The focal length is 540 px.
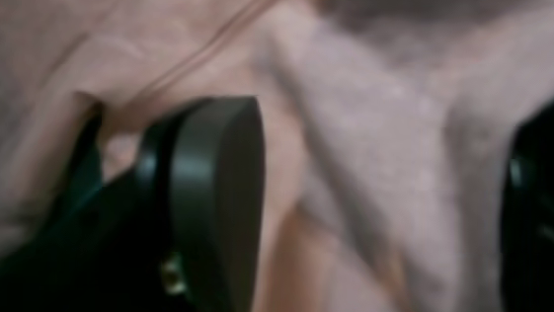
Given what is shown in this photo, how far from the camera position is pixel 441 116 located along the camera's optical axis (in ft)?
0.354

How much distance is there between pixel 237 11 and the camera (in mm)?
158

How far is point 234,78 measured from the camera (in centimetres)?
16.2

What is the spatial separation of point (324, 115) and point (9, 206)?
20.9 centimetres

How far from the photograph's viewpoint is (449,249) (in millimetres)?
95

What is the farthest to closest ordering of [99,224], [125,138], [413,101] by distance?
1. [125,138]
2. [413,101]
3. [99,224]

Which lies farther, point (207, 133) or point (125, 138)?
point (125, 138)

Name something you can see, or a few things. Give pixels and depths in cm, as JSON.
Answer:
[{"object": "wrinkled sleeve", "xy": [411, 59], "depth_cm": 11.4}]

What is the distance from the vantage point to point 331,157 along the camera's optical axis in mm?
126

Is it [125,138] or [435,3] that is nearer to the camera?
[435,3]

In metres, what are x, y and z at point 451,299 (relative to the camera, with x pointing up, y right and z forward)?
(-0.026, 0.032, 0.094)

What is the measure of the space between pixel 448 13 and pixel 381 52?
0.060ft

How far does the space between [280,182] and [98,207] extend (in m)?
0.057

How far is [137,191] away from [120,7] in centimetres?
13.5

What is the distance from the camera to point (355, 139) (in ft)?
0.397

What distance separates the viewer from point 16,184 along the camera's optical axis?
26.9 cm

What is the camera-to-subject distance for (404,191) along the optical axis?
0.349 ft

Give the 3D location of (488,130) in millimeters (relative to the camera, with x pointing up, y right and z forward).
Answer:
(4, 37, 89)
